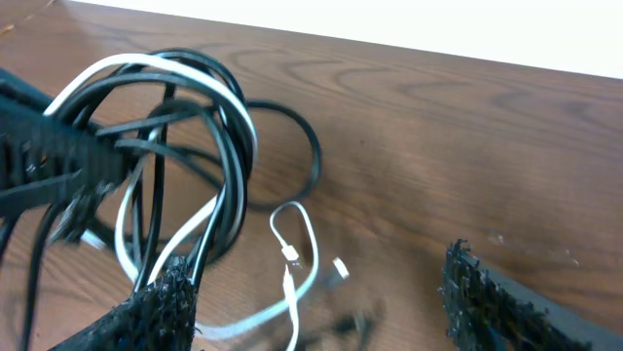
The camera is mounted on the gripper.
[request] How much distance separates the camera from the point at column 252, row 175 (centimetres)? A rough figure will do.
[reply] 42 cm.
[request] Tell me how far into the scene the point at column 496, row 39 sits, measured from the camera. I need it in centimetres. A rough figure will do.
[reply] 47 cm.
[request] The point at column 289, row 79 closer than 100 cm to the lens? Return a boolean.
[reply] True
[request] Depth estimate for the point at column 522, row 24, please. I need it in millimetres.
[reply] 437 mm.
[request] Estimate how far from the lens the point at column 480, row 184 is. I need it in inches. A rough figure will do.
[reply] 15 in.
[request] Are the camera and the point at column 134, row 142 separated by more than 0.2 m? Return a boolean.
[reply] False
